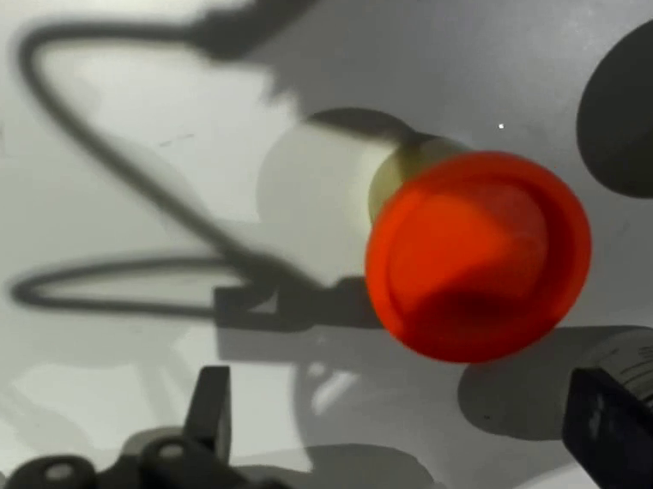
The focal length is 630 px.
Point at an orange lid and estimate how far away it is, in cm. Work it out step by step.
Location: (480, 245)
Opposite edges: (375, 308), (580, 206)
Size in pixels = sqrt((580 - 375)^2 + (308 - 206)^2) = 229 px
Physical size ≈ 5.4 cm
Depth = focal length * physical size / size in pixels = 630 * 5.4 / 229 = 14.9 cm
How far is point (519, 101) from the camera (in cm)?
18.1
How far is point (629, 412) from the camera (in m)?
0.133
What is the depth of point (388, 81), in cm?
17.9
